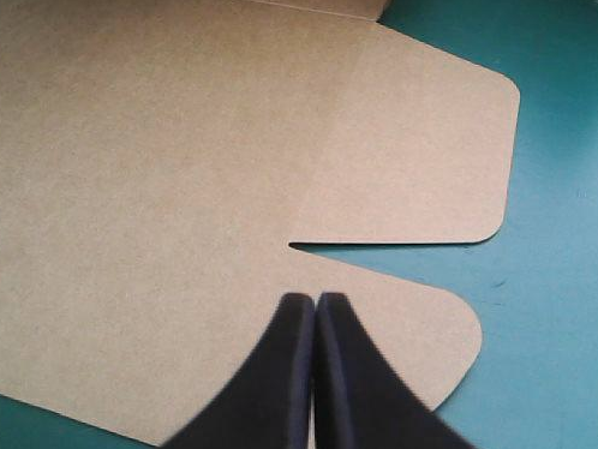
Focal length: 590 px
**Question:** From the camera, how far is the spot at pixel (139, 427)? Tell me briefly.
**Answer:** Relative to the camera, the spot at pixel (139, 427) sits at a depth of 23.9 centimeters.

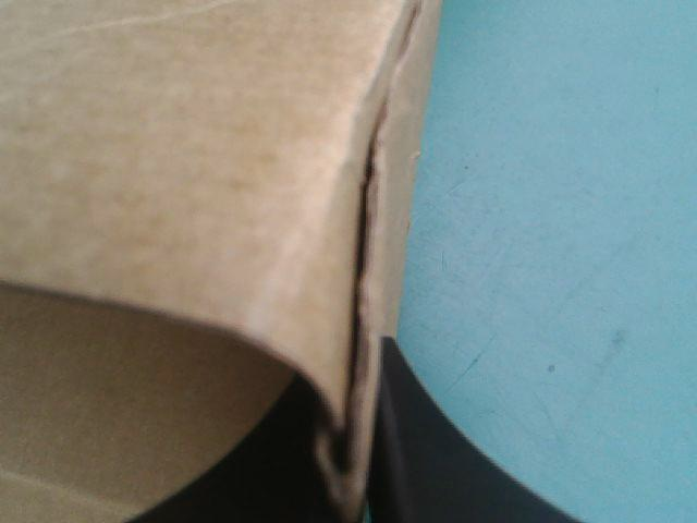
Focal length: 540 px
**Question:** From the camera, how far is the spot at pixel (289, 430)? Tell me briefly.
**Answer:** Relative to the camera, the spot at pixel (289, 430) sits at a depth of 8.1 centimeters.

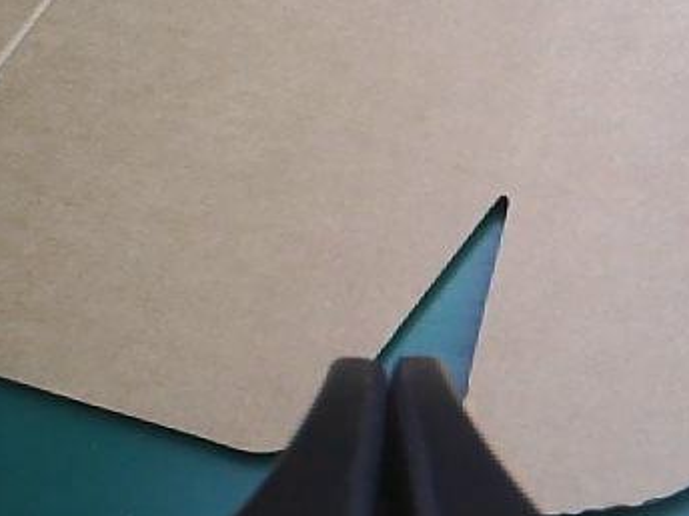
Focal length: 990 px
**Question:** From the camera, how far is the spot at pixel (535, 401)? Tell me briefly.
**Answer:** Relative to the camera, the spot at pixel (535, 401) sits at a depth of 26.1 centimeters.

